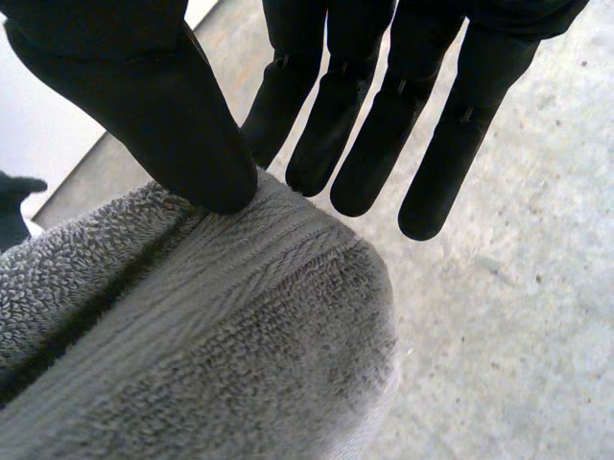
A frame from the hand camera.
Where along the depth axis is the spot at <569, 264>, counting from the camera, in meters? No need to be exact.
0.58

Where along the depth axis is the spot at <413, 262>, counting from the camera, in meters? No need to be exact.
0.65

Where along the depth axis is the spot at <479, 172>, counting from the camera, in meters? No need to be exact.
0.65

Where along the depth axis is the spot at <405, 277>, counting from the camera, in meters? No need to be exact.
0.65

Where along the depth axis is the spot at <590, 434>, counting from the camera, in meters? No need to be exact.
0.52

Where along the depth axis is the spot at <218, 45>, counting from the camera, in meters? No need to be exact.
0.91

